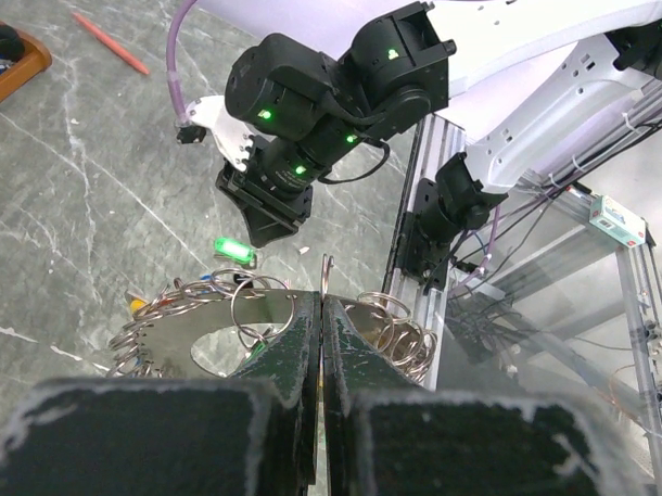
More than 91 cm between the camera and the surface at (609, 114)? Write 1 for yes and 0 for no.
=> 0
Quick one: the surface at (546, 279) or the surface at (469, 135), which is farther out from the camera?
=> surface at (546, 279)
Which is more close to camera, the surface at (112, 278) or the surface at (453, 218)?
=> surface at (112, 278)
How far is it from the surface at (546, 279) over to the surface at (609, 114)? Use cm. Just the number.
=> 45.5
Give me the depth of the surface at (3, 233). Use cm. Just the number.
=> 43.1
